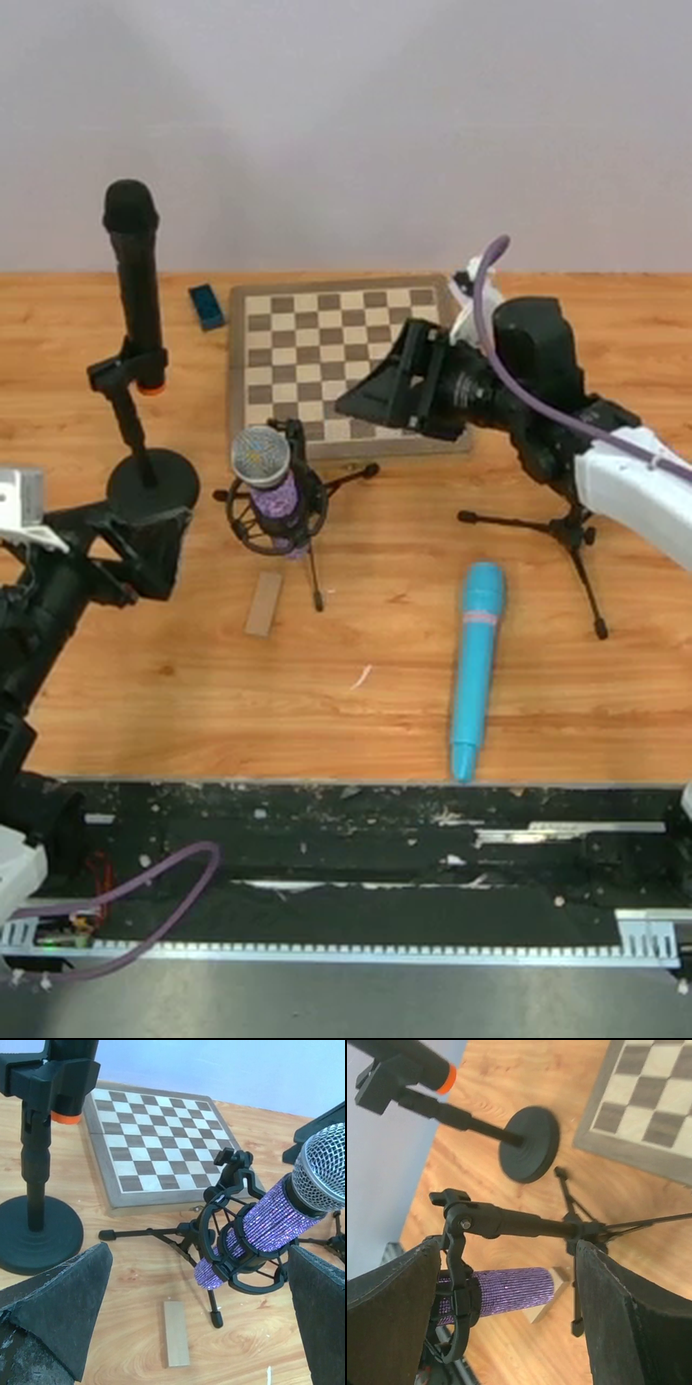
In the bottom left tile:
Q: how far from the shock mount at (242, 1248) are the gripper tips right now
(Unit: mm) Format: JSON
A: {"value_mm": 116}
